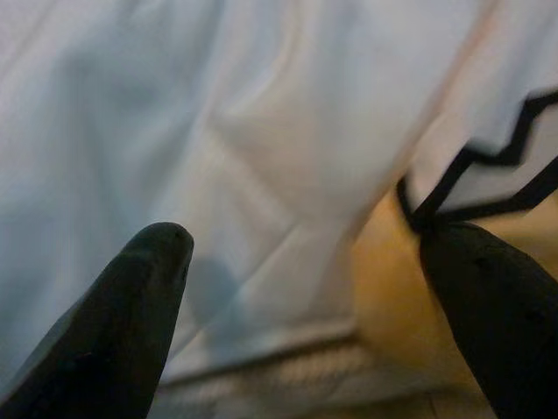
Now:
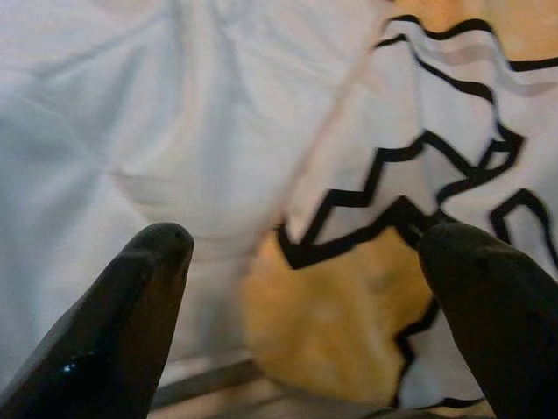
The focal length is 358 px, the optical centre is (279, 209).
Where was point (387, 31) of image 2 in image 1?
out of view
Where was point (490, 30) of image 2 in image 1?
out of view
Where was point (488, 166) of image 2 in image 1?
out of view
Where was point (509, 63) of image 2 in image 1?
out of view
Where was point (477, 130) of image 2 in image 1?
out of view
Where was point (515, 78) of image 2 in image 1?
out of view
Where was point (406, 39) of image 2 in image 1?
out of view
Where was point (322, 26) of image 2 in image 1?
out of view
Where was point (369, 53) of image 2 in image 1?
out of view
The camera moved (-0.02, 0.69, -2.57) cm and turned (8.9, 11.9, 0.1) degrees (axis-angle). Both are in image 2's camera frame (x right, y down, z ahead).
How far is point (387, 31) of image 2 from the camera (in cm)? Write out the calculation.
Match in image 1: out of view, so can't triangulate
Depth ≈ 16.6 cm
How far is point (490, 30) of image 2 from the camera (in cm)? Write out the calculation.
Match in image 1: out of view, so can't triangulate
Depth ≈ 16.6 cm
